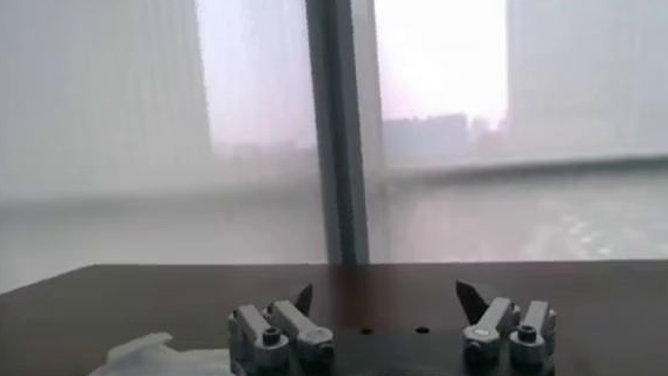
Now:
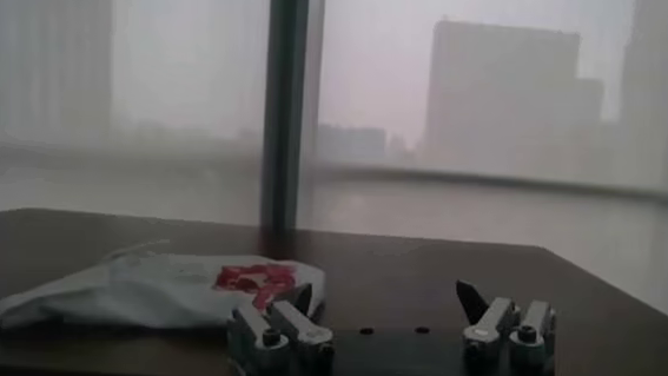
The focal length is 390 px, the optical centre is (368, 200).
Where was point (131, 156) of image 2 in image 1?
[184, 195]
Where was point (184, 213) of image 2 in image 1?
[245, 251]
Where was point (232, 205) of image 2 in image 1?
[295, 236]
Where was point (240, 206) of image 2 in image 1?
[306, 240]
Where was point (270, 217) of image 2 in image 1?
[338, 246]
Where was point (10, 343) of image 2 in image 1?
out of view
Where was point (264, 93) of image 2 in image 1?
[313, 101]
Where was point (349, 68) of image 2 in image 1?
[409, 52]
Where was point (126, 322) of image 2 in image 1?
out of view
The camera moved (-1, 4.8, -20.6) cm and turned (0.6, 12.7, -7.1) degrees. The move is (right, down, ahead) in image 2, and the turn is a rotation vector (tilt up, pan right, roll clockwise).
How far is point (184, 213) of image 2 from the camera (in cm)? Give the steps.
Match in image 1: (245, 251)
Lens distortion: small
Corrected for the turn = (245, 251) rotated by (-0.6, -12.7, 7.1) degrees = (134, 238)
Disparity in x = 134 - 184 = -50 px
Pixels from centre = 134 - 368 = -234 px
Depth = (focal length × move right - pixels from centre × move ahead) / disparity = (390 × (-1) - (-234) × (-20.6)) / (-50) = (-390 - 4820.4) / (-50) = -5210.4 / (-50) = 104.2 cm
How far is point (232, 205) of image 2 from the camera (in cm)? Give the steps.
Match in image 1: (295, 236)
Lens distortion: small
Corrected for the turn = (295, 236) rotated by (-0.6, -12.7, 7.1) degrees = (196, 227)
Disparity in x = 196 - 232 = -36 px
Pixels from centre = 196 - 368 = -172 px
Depth = (focal length × move right - pixels from centre × move ahead) / disparity = (390 × (-1) - (-172) × (-20.6)) / (-36) = (-390 - 3543.2) / (-36) = -3933.2 / (-36) = 109.3 cm
